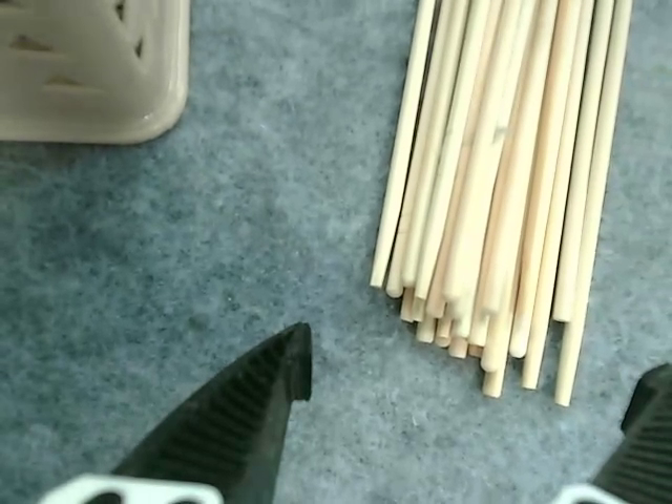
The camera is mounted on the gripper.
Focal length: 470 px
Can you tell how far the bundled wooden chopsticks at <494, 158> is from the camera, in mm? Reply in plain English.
The bundled wooden chopsticks at <494, 158> is at a depth of 147 mm.
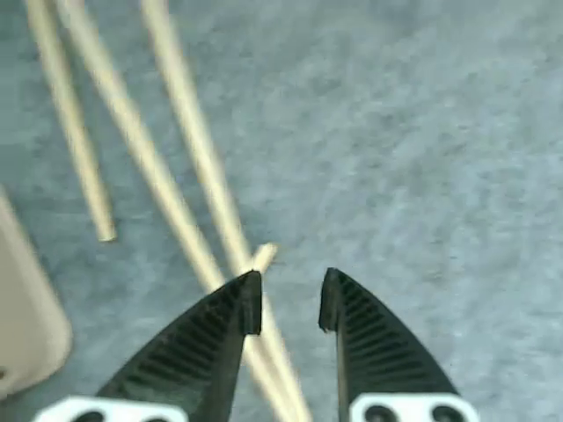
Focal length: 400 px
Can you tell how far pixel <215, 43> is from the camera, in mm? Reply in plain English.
Pixel <215, 43> is at a depth of 149 mm.
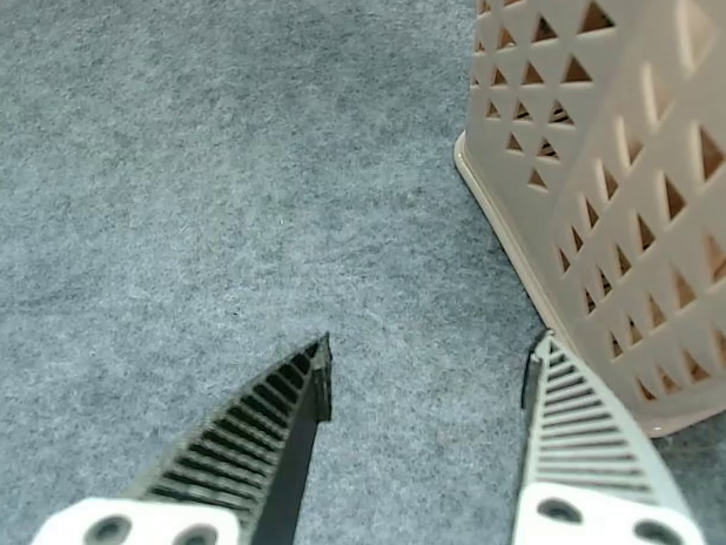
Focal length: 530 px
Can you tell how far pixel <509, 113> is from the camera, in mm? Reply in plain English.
Pixel <509, 113> is at a depth of 169 mm.
